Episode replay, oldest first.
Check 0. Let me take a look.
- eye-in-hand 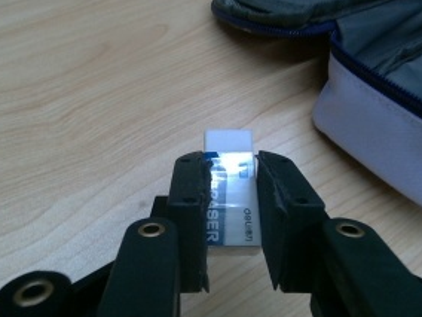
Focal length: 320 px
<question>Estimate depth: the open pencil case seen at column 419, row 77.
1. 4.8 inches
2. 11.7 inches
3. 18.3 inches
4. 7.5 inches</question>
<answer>4. 7.5 inches</answer>
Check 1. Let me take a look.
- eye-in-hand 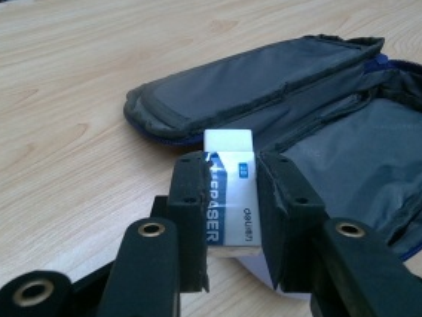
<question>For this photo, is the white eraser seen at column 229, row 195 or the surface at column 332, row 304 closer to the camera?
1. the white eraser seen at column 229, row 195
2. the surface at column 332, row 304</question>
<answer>2. the surface at column 332, row 304</answer>
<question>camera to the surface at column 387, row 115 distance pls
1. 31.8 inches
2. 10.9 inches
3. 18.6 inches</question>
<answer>2. 10.9 inches</answer>
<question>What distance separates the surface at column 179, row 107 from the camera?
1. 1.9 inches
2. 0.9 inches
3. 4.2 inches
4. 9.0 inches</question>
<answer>4. 9.0 inches</answer>
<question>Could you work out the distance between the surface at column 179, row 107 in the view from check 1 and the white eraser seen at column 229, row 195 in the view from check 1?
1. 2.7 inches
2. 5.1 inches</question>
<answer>2. 5.1 inches</answer>
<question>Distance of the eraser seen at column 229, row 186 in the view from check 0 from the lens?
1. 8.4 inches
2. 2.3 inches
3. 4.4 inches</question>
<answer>3. 4.4 inches</answer>
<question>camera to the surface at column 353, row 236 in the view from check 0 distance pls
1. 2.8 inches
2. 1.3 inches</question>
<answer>1. 2.8 inches</answer>
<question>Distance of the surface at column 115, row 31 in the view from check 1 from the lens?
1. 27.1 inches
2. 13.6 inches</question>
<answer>2. 13.6 inches</answer>
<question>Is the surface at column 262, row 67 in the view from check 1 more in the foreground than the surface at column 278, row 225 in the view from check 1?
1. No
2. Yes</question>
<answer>1. No</answer>
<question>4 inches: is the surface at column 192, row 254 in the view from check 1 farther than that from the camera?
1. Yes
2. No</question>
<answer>2. No</answer>
